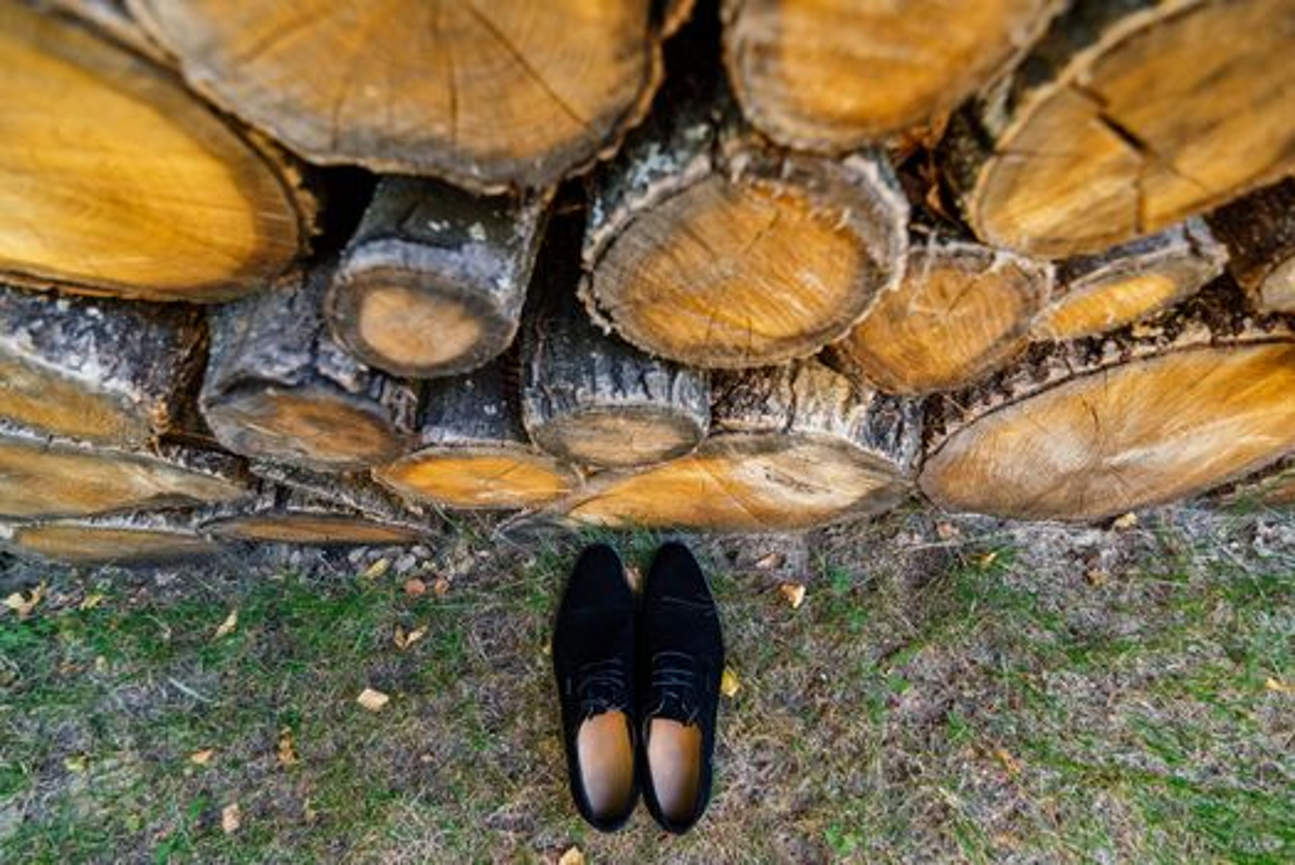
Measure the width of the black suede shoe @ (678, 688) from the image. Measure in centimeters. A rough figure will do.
about 9 centimeters
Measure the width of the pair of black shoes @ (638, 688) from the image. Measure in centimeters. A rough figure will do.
about 17 centimeters
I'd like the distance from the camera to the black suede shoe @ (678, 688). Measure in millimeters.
about 1455 millimeters
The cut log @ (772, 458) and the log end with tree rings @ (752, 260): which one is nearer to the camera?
the log end with tree rings
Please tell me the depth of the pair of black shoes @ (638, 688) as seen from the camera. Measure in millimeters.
about 1519 millimeters
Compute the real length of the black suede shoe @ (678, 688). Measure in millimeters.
about 309 millimeters
